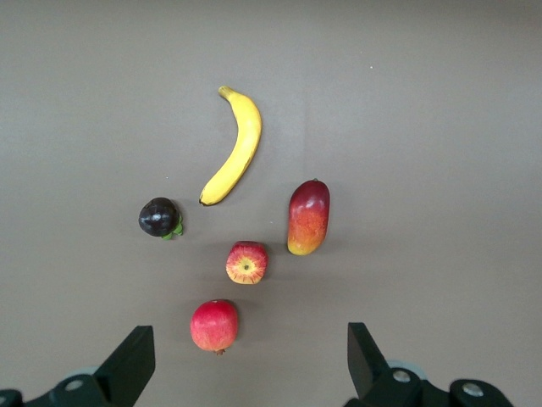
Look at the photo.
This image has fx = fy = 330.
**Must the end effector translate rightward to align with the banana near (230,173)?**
no

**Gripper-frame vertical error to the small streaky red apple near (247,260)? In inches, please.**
down by 1.9in

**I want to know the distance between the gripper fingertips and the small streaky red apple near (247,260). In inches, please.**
about 13.2in

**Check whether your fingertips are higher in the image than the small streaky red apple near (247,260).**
no

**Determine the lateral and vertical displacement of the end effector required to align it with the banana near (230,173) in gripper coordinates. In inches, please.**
left by 2.2in; up by 3.3in

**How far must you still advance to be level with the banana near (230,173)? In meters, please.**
about 0.351m

